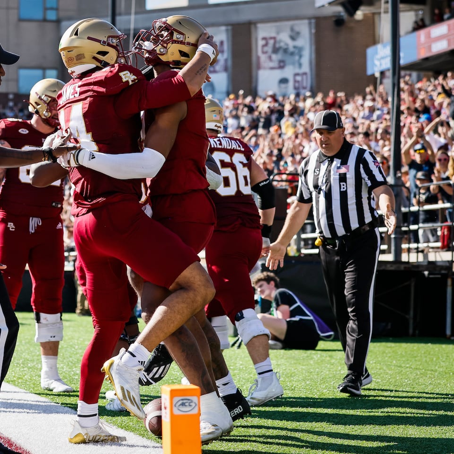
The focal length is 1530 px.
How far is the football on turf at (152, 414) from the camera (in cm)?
757.4
